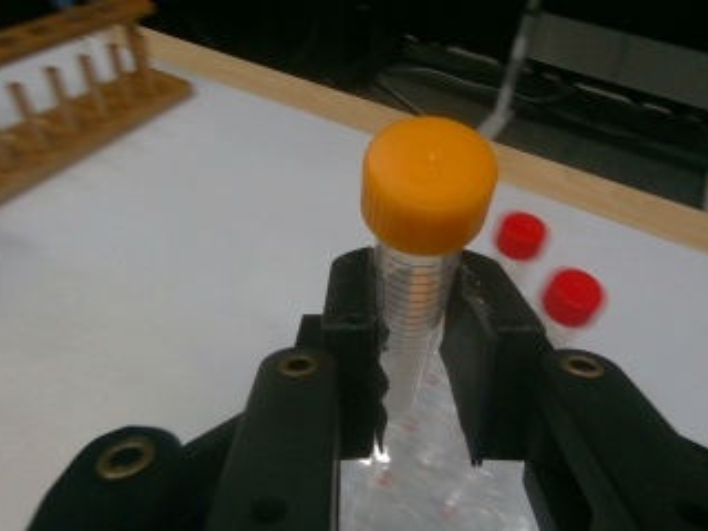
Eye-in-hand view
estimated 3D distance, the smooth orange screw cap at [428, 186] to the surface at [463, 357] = 1.6 inches.
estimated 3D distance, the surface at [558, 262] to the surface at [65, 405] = 13.4 inches.
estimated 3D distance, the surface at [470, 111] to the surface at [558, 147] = 13.9 inches.
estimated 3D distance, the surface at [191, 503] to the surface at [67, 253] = 13.1 inches.
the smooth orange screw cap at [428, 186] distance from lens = 2.3 inches.
